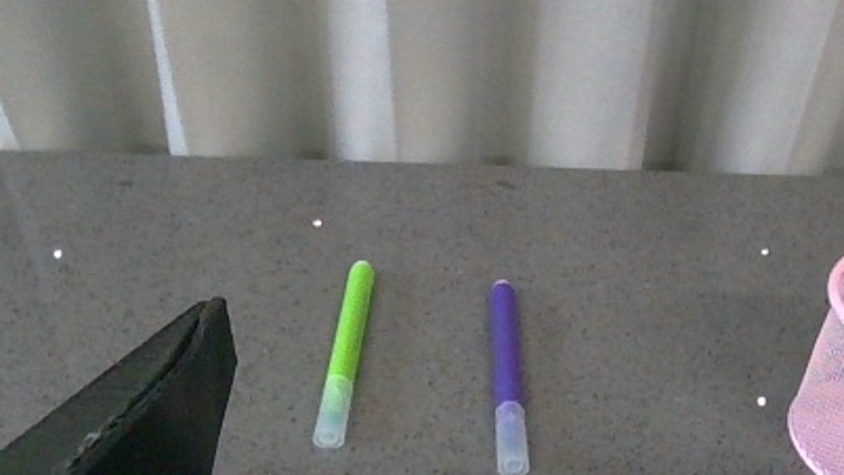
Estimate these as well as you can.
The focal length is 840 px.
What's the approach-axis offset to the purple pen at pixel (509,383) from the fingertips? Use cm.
25.3
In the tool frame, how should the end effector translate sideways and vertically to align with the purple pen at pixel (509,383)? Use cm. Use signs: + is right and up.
[0.4, -26.1]
